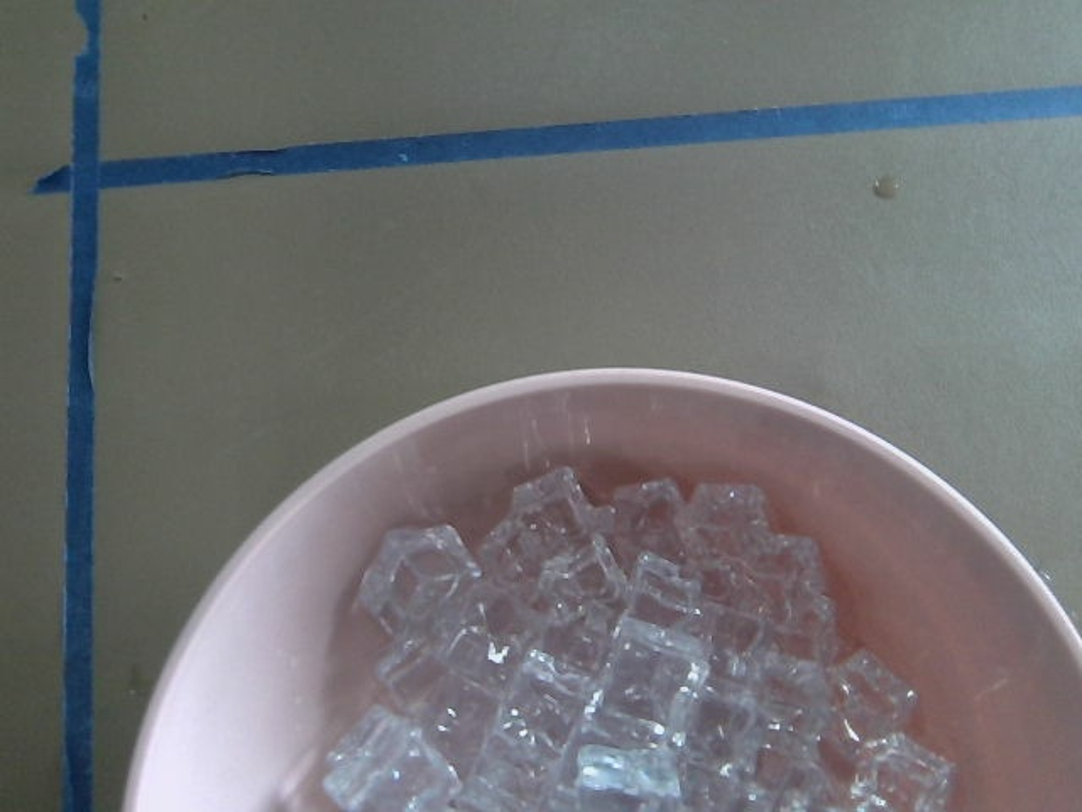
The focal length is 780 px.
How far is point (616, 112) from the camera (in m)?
0.268
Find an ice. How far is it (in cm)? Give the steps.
Position in the image: (423, 567)
Endpoints: (366, 610), (458, 534)
Size in the image = sqrt((458 - 366)^2 + (610 - 534)^2) = 119 px
True size ≈ 3.2 cm
Depth = focal length * true size / size in the image = 780 * 3.2 / 119 = 21.0 cm
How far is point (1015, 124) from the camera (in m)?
0.261
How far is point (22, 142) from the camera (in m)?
0.278
